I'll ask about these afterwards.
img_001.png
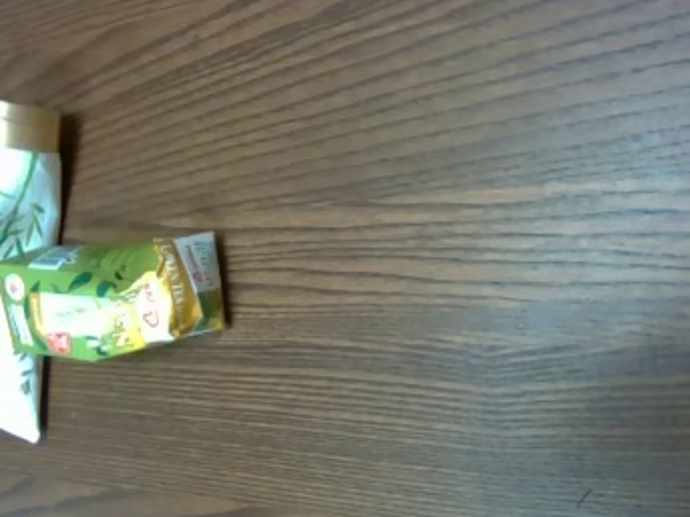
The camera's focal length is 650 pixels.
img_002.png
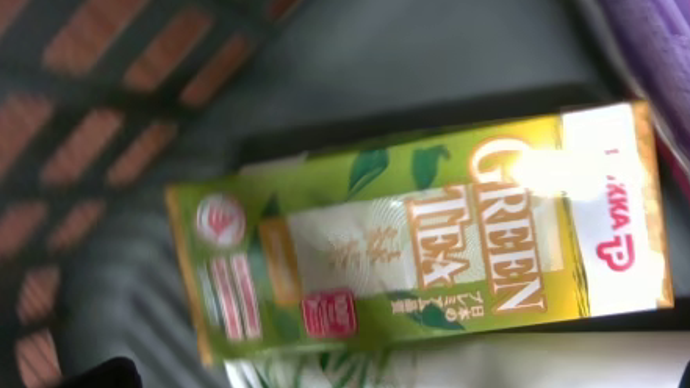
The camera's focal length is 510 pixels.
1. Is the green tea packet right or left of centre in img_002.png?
right
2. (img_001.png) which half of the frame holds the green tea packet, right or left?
left
